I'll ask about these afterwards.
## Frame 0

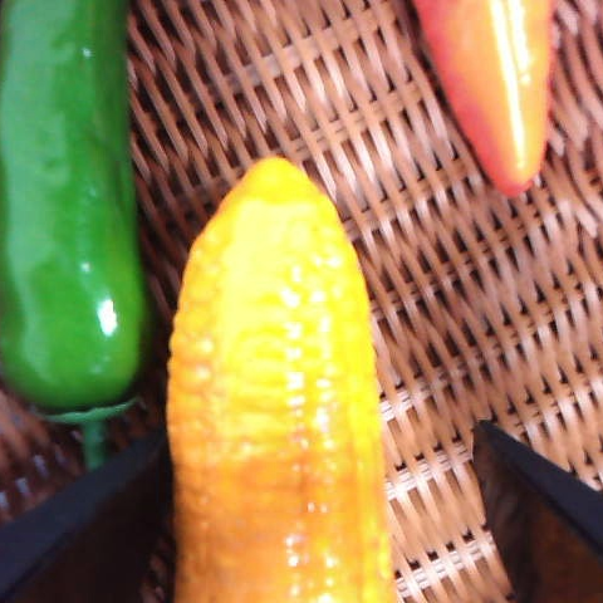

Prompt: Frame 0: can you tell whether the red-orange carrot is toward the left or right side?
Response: right

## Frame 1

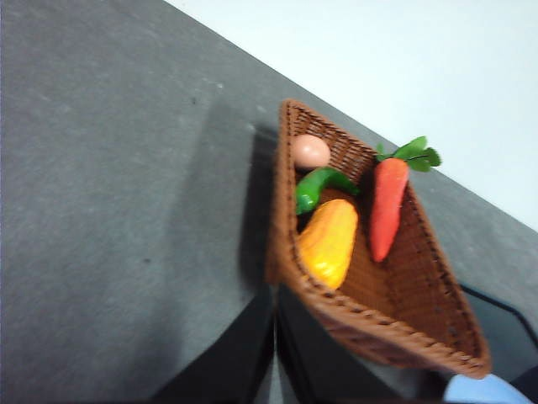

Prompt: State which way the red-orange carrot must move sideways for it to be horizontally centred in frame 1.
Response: left

